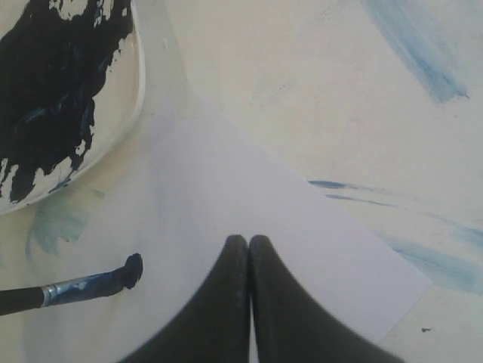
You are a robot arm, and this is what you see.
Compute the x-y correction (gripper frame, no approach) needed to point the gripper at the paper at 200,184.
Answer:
Go 0.026 metres to the left and 0.024 metres down.
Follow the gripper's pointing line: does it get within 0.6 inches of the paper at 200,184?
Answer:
no
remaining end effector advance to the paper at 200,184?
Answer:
About 0.123 metres, forward only.
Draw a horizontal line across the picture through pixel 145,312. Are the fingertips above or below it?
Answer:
The fingertips appear above pixel 145,312 in the picture.
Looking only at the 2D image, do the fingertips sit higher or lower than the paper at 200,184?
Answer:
In the 2D image, the fingertips appear lower than the paper at 200,184.
